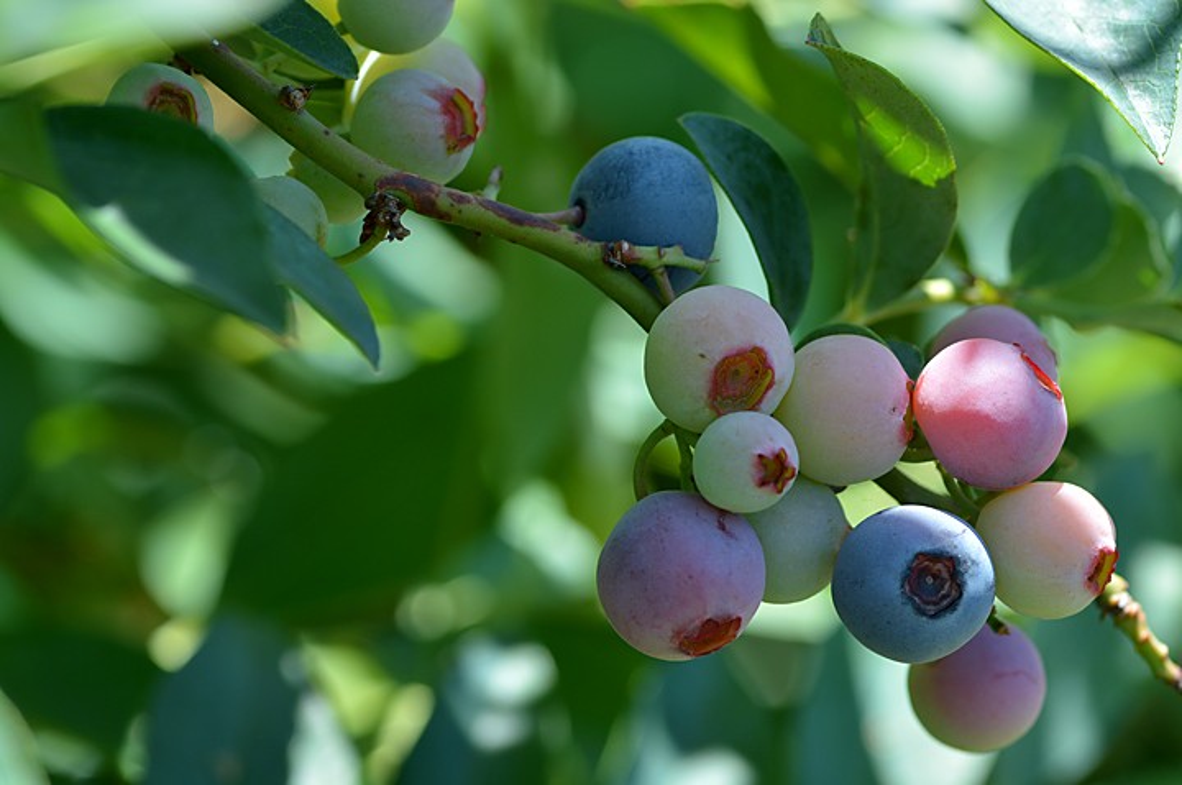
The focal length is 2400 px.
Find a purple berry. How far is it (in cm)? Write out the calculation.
Location: (680, 575)
Edges: (621, 636), (739, 516)
Apparent size = √((739 − 621)² + (636 − 516)²) = 168 px
Physical size ≈ 1.6 cm
Depth = focal length × physical size ÷ apparent size = 2400 × 1.6 ÷ 168 = 22.9 cm
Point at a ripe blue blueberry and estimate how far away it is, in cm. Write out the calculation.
Location: (913, 583)
Edges: (834, 575), (992, 592)
Apparent size = √((992 − 834)² + (592 − 575)²) = 159 px
Physical size ≈ 1.5 cm
Depth = focal length × physical size ÷ apparent size = 2400 × 1.5 ÷ 159 = 22.6 cm
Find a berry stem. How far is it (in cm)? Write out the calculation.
Location: (432, 192)
Edges: (181, 55), (659, 306)
Apparent size = √((659 − 181)² + (306 − 55)²) = 540 px
Physical size ≈ 5.1 cm
Depth = focal length × physical size ÷ apparent size = 2400 × 5.1 ÷ 540 = 22.7 cm
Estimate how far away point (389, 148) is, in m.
0.243
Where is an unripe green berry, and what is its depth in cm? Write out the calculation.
Location: (716, 357)
Edges: (645, 381), (787, 330)
Apparent size = √((787 − 645)² + (381 − 330)²) = 151 px
Physical size ≈ 1.4 cm
Depth = focal length × physical size ÷ apparent size = 2400 × 1.4 ÷ 151 = 22.3 cm
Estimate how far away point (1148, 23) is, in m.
0.225
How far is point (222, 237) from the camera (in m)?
0.193
